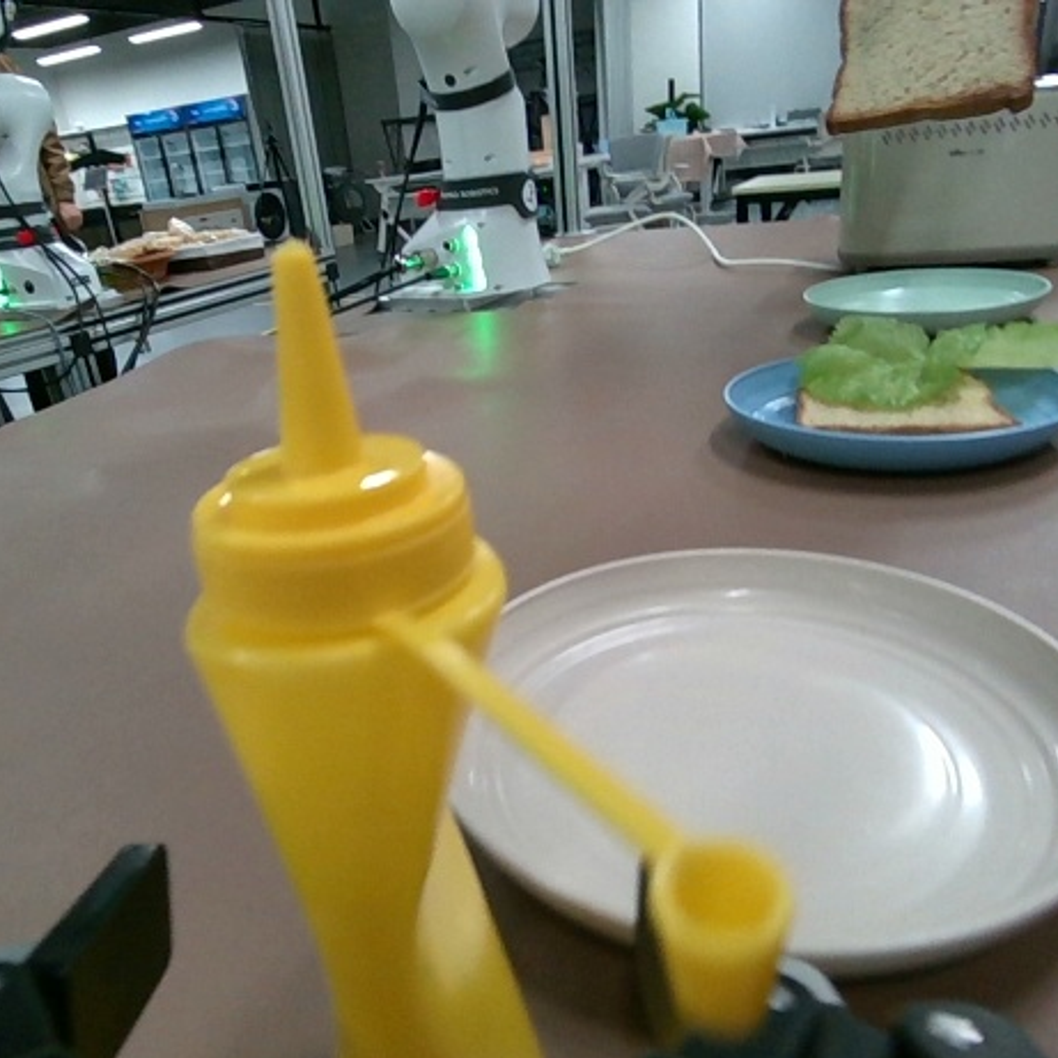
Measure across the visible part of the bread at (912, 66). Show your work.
Physical size ≈ 16.9 cm
Opposite edges: (841, 66), (1036, 66)
Size in pixels = 1036 − 841 = 195 px
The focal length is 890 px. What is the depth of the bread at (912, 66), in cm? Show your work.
Depth = focal length × physical size / size in pixels = 890 × 16.9 / 195 = 77.1 cm
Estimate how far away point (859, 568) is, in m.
0.333
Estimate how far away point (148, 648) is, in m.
0.392
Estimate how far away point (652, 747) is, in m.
0.284
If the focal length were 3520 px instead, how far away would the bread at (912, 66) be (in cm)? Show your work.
Depth = focal length × physical size / size in pixels = 3520 × 16.9 / 195 = 305.1 cm
